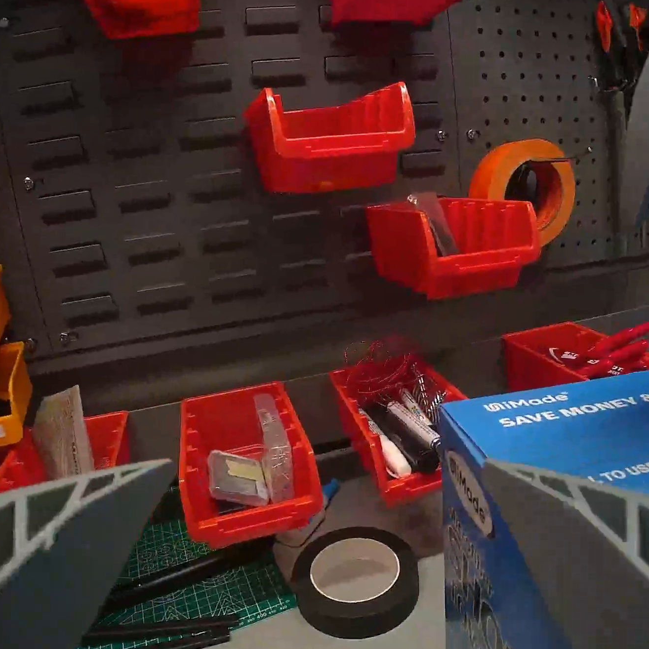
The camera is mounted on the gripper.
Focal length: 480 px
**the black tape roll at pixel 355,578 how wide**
around 10.9 centimeters

